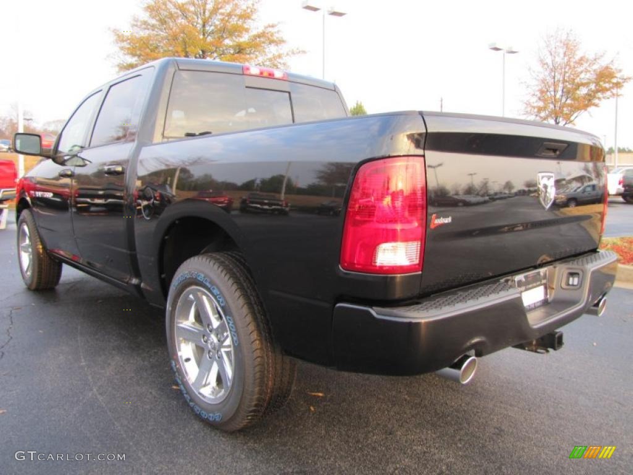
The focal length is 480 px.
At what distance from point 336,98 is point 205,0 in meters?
15.1

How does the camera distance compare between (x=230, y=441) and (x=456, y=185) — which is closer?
(x=456, y=185)

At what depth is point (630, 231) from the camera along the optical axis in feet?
34.8

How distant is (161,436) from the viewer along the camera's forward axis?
2414mm

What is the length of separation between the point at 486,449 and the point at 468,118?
61.4 inches

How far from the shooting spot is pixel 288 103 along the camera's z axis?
3949 millimetres

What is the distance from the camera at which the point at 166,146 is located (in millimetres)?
2805

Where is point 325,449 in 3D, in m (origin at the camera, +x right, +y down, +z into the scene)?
(0.04, 1.01, 2.31)

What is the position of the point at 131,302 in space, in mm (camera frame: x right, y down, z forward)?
(-1835, 643, 4820)

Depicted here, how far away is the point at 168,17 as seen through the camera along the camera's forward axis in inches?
669

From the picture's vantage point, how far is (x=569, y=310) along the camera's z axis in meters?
2.45

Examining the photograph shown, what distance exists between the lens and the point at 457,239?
198cm

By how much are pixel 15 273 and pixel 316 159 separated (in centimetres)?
564

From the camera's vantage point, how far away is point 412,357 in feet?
5.87

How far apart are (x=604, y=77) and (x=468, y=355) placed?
22.2 metres

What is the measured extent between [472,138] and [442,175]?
10.0 inches

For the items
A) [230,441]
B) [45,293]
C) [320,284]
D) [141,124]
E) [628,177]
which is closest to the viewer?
[320,284]

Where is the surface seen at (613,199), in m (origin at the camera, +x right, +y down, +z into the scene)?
(15.05, -1.93, 24.56)

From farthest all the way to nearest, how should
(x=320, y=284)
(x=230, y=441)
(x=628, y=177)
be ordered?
(x=628, y=177)
(x=230, y=441)
(x=320, y=284)

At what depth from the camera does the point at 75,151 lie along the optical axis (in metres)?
3.96

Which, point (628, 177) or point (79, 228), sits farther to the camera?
point (628, 177)

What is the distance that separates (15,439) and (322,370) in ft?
5.74

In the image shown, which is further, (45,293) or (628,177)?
(628,177)
